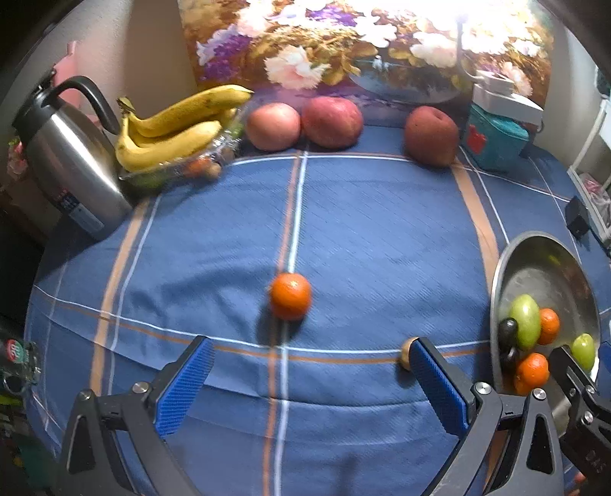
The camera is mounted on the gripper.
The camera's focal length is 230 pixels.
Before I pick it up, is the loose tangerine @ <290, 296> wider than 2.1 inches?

no

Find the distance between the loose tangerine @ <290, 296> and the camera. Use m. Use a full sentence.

From where the picture was taken, the loose tangerine @ <290, 296> is about 0.167 metres away.

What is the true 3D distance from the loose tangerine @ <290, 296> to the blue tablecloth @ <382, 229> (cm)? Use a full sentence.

The actual distance between the loose tangerine @ <290, 296> and the blue tablecloth @ <382, 229> is close to 11.3 centimetres.

